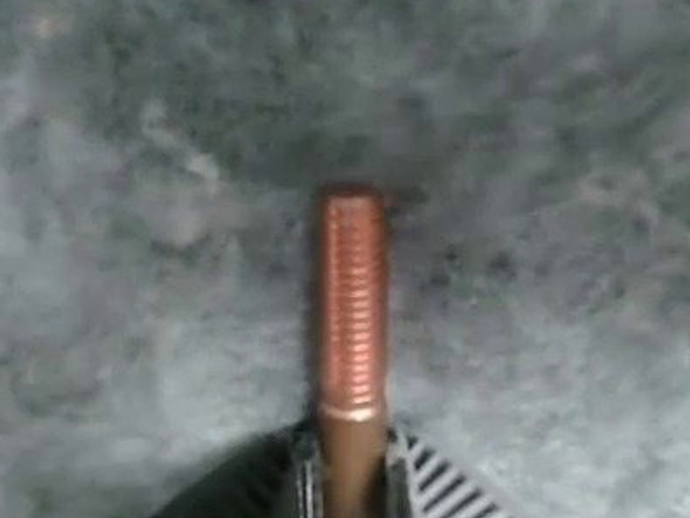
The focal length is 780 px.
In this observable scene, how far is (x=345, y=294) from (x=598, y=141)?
39 mm

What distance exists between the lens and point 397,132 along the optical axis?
4.01 inches

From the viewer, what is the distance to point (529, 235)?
0.107 m

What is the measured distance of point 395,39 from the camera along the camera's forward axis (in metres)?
0.097

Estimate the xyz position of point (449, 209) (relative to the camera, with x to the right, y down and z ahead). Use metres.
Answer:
(0.014, -0.007, 0.106)

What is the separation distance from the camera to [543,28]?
0.097m

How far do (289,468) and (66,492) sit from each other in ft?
0.121

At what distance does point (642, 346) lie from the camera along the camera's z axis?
0.114 m

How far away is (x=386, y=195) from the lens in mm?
105

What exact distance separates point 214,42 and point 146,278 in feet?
0.108

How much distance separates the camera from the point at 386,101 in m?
0.100

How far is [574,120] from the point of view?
102 mm

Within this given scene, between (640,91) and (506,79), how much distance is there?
1.7 cm

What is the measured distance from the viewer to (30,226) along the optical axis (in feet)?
0.345

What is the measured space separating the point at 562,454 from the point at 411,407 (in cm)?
2.6

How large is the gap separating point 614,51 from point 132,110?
6.0 cm

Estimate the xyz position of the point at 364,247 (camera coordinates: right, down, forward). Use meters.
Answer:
(0.003, -0.002, 0.106)

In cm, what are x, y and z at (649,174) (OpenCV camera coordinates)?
(4.0, -1.1, 10.5)
